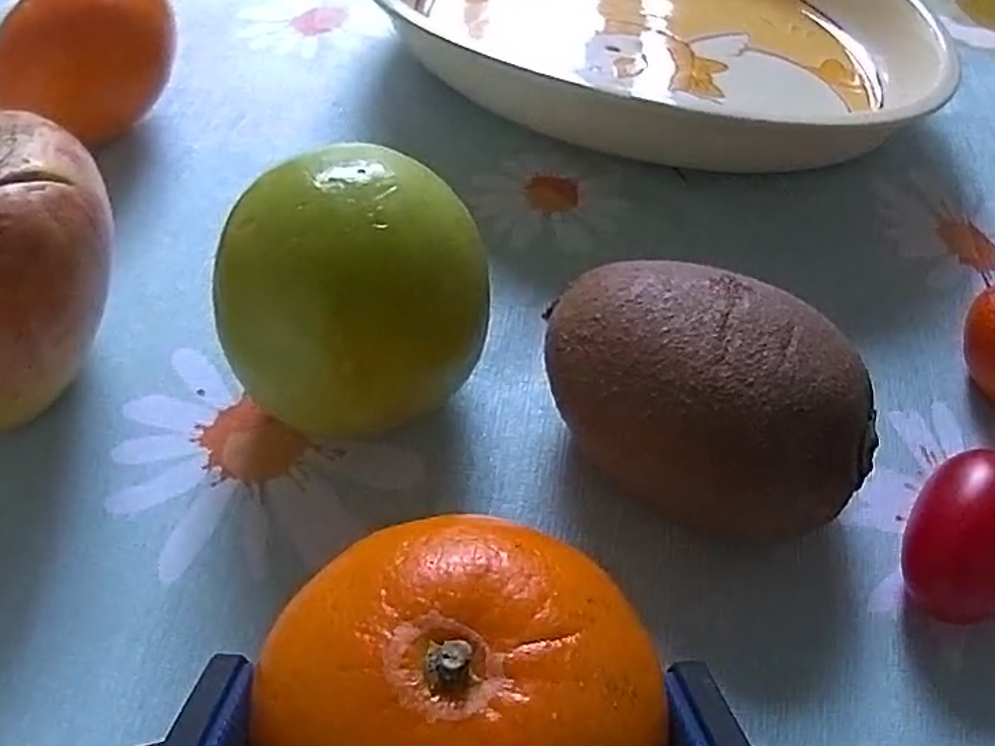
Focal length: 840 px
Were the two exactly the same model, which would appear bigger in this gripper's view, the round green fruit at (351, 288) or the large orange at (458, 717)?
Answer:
The large orange.
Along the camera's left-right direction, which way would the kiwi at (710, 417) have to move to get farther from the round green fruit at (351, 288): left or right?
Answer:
Right.
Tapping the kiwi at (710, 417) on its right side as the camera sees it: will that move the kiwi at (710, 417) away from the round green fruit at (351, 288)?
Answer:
No.
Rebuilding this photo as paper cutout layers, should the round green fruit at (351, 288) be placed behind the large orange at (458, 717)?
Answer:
Yes.
